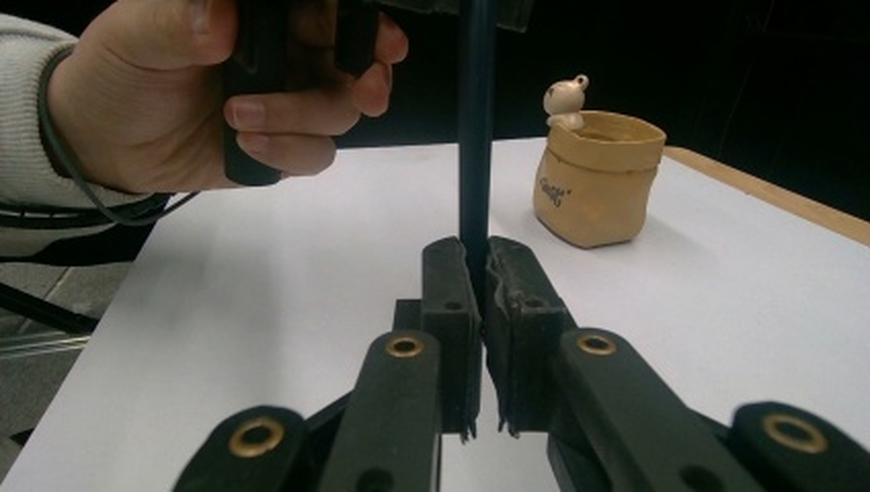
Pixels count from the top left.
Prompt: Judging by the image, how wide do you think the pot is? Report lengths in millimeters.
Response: 73 mm

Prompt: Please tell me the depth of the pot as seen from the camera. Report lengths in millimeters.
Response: 285 mm

